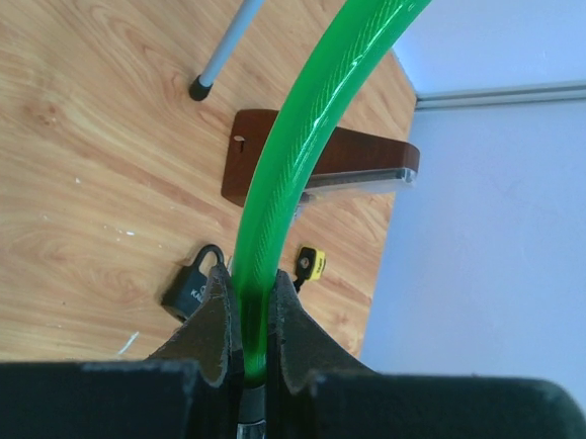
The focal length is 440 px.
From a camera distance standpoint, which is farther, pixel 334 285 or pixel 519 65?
pixel 519 65

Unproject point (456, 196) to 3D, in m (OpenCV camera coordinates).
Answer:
(0.334, -0.046, 0.924)

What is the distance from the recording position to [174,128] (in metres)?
0.429

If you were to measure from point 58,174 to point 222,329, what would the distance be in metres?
0.304

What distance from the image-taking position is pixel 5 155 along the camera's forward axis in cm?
30.2

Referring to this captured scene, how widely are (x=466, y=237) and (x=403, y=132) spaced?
247 mm

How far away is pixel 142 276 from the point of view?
16.19 inches

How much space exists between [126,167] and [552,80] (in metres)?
0.836

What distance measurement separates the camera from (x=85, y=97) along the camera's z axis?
34.9 centimetres

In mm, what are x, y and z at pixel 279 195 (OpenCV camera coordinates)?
(-3, -5, 102)

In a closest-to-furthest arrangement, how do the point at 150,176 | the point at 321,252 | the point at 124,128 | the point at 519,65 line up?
the point at 124,128 → the point at 150,176 → the point at 321,252 → the point at 519,65

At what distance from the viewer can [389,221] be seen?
907 millimetres

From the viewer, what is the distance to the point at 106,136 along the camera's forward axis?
0.368m

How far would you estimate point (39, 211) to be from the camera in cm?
32.5

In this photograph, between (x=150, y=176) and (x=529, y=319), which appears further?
(x=529, y=319)

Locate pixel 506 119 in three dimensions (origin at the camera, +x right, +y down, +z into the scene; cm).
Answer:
(43.3, -20.3, 92.6)

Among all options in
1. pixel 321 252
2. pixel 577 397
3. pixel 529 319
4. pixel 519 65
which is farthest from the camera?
pixel 519 65

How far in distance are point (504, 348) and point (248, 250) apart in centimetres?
80.9

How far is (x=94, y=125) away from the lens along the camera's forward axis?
14.09 inches

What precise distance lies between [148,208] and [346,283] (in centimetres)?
44.6

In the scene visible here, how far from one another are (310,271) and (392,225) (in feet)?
1.340

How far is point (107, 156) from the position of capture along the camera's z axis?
1.217ft
